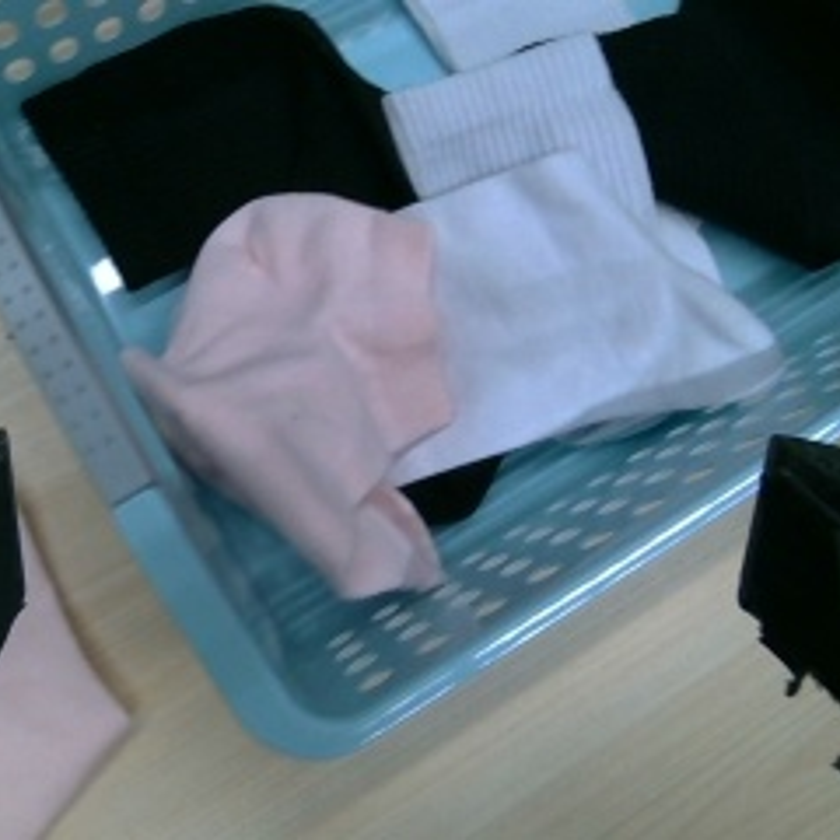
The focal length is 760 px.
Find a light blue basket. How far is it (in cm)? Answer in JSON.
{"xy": [330, 666], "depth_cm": 19.0}
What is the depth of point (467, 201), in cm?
22.9
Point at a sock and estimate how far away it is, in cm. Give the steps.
Location: (225, 113)
Opposite edges: (73, 188), (375, 87)
Size in pixels = √((375 − 73)² + (188 − 87)²) = 318 px
Physical size ≈ 10.1 cm
Distance from the camera = focal length × physical size ÷ size in pixels = 760 × 10.1 ÷ 318 = 24.1 cm
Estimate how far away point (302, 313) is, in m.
0.222
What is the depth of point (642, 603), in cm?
24.6
